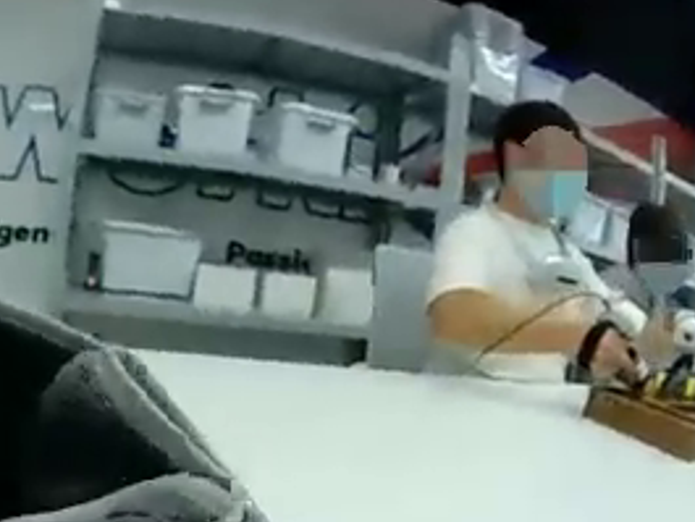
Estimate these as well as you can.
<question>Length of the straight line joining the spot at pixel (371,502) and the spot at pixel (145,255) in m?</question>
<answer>roughly 1.81 m</answer>
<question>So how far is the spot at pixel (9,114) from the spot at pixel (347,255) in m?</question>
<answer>roughly 1.74 m</answer>
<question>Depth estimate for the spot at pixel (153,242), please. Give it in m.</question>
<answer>roughly 2.04 m</answer>
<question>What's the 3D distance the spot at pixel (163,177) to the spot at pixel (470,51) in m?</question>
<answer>roughly 1.52 m</answer>
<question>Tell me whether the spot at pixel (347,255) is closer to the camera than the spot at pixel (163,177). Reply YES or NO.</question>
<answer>NO</answer>
